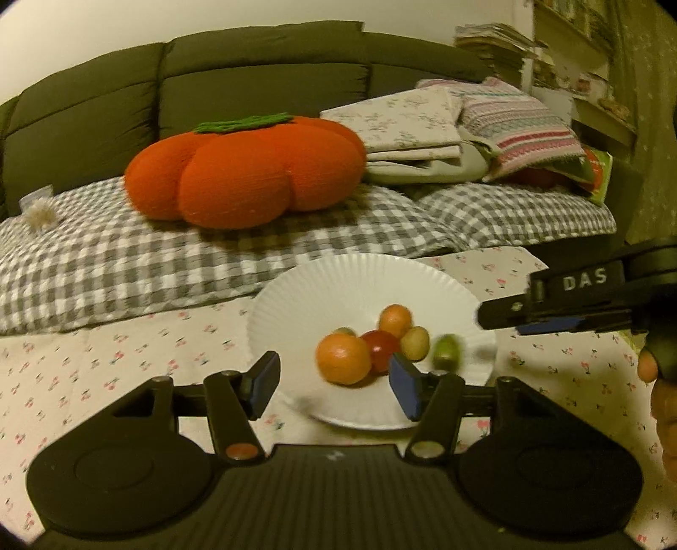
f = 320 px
Prompt: Roughly how far is point (129, 90) from point (189, 201) in the actual scene?
Response: About 668mm.

Prompt: Roughly how far is point (137, 437) from point (565, 341) in the actual scene?
Response: About 382mm.

Prompt: Roughly how far is point (196, 194) from point (111, 306) in the actual scene?
Response: About 161mm.

Prompt: Looking at this photo, what's the depth of point (565, 341)?
Response: That's 282mm.

Prompt: Could you check if point (129, 90) is closer to the camera than 300mm? True or false?
Response: false

Prompt: Point (111, 306) or point (137, 437): which one is farther away from the camera?
Response: The more distant is point (111, 306).

Prompt: From where the camera stands, is point (189, 201) or point (364, 130) closer?
Response: It looks like point (189, 201) is nearer.

